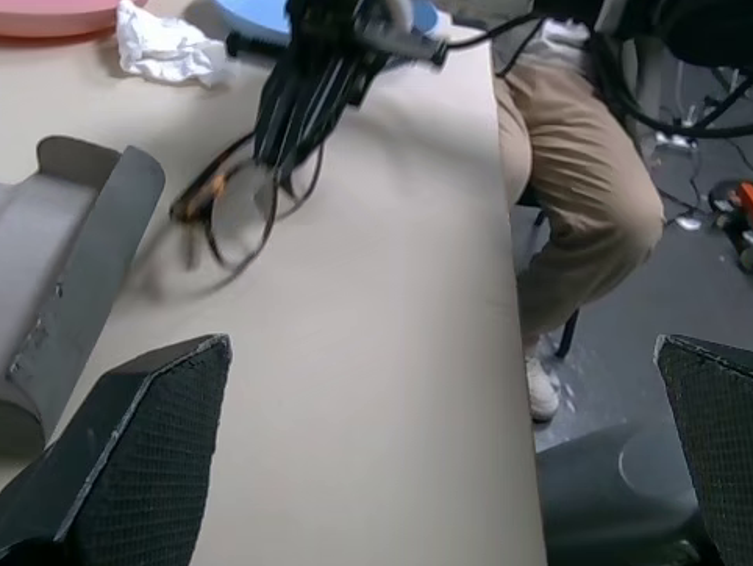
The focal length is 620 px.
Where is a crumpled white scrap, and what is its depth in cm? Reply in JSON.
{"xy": [167, 47], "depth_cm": 41.7}
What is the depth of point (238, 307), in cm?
26.9
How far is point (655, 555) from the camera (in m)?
0.37
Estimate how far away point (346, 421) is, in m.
0.23
